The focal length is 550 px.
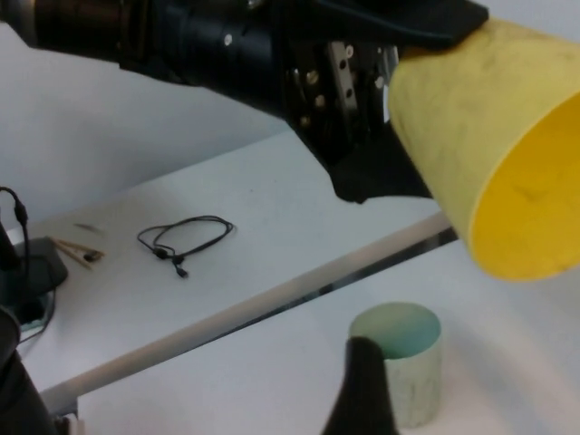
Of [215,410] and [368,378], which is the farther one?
[215,410]

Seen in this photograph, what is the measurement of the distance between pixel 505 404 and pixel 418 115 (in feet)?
1.27

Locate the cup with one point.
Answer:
(480, 154)

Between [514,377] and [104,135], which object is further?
[104,135]

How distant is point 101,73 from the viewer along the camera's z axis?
1134 millimetres

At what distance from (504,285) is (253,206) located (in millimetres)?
487

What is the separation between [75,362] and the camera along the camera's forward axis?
68.4cm

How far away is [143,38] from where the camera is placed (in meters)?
0.35

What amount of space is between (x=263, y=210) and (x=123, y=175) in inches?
17.08

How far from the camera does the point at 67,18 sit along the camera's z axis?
1.121ft

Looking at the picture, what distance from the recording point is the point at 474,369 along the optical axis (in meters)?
0.54

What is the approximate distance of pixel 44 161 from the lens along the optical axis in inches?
46.49

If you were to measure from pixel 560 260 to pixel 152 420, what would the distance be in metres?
0.48

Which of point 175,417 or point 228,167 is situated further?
point 228,167

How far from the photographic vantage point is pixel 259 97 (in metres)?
0.28

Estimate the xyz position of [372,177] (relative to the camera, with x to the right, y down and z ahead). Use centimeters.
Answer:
(4.0, -2.5, 26.2)

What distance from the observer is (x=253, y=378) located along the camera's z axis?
586 millimetres

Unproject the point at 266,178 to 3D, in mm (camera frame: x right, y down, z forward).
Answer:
(-43, -104, 1112)
